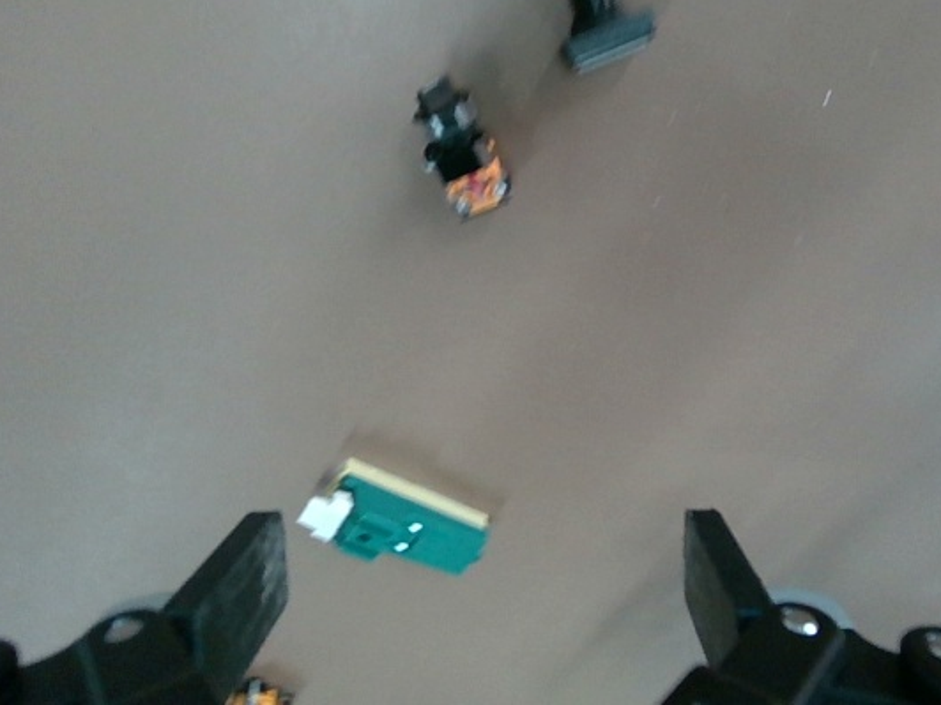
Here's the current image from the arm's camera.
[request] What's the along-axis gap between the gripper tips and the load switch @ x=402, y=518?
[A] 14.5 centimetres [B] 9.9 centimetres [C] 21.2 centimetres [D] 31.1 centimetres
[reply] [D]
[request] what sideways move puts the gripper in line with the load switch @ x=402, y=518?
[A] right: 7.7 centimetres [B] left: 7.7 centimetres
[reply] [B]
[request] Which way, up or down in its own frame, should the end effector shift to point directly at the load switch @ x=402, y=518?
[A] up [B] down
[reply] [B]
